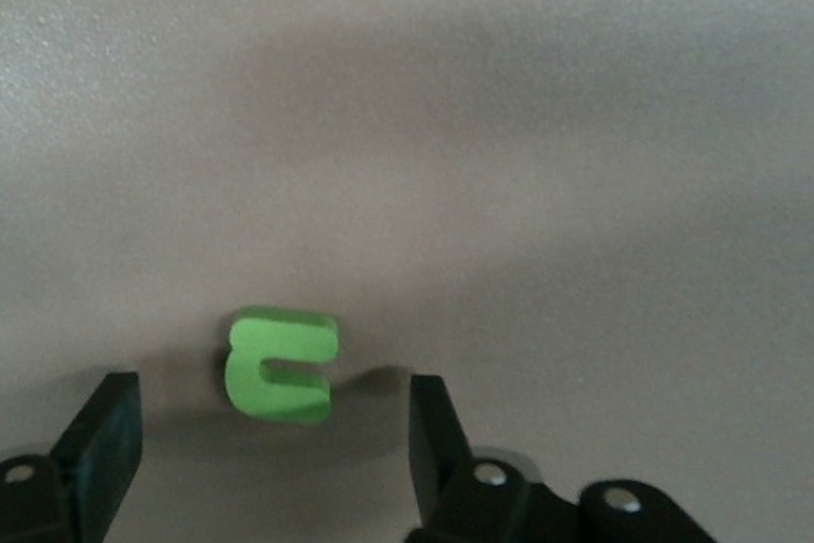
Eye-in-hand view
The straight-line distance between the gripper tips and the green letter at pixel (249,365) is 23 millimetres.
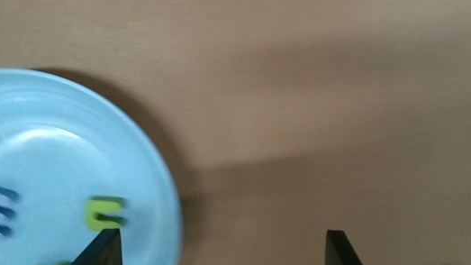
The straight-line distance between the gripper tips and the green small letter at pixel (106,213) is 113 millimetres.
